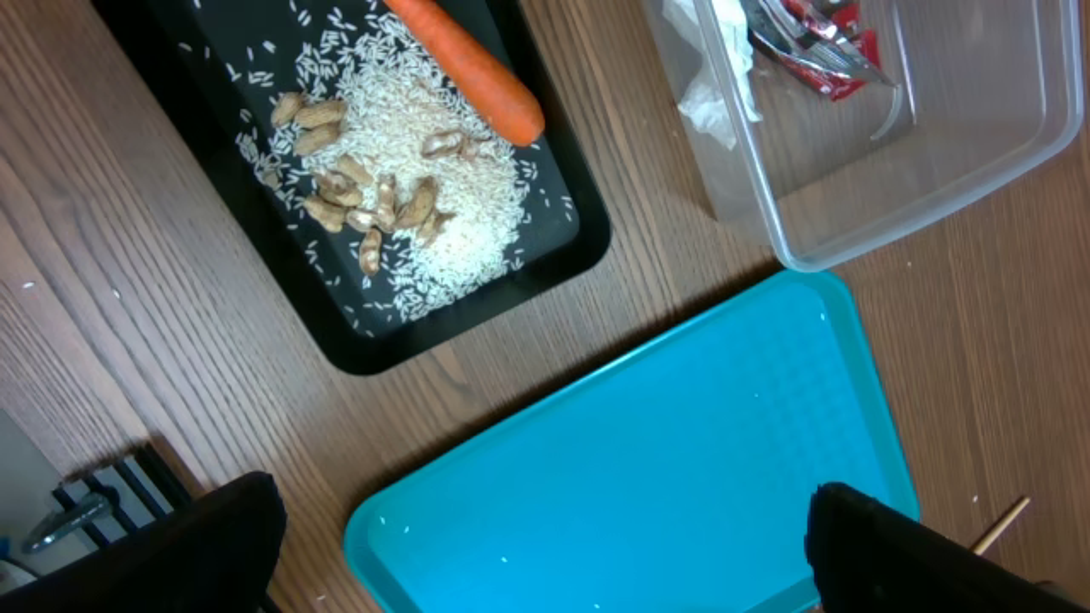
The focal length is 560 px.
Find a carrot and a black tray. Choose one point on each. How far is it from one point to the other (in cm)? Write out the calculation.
Carrot: at (494, 91), depth ≈ 30.9 cm
Black tray: at (365, 339), depth ≈ 35.9 cm
Offset across the image ≈ 16.7 cm
Depth offset = 35.9 - 30.9 = 5.0 cm
Distance = √(offset across the image² + depth offset²) = √(16.7² + 5.0²) = 17.4 cm
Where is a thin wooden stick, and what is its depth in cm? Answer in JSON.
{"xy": [1009, 518], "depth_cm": 51.5}
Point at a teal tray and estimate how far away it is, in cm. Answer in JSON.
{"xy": [622, 503], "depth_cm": 43.2}
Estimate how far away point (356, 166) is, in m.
0.324
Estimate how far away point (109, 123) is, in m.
0.302
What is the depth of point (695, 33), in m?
0.304
